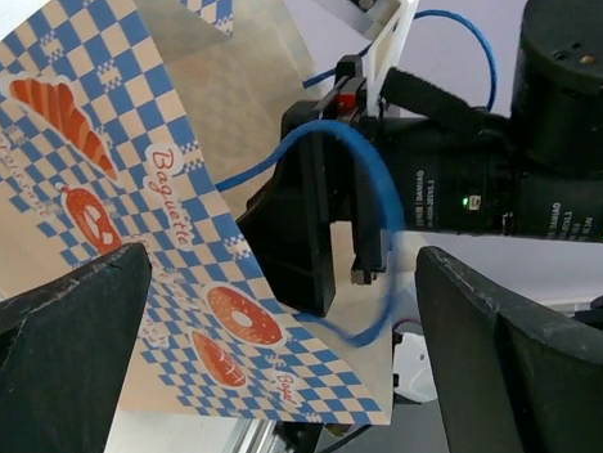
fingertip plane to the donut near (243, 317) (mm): 41
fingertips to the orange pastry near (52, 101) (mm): 164
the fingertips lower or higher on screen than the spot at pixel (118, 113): lower
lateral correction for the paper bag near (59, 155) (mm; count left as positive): +122
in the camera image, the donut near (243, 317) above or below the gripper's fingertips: below
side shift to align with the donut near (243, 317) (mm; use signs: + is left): +24
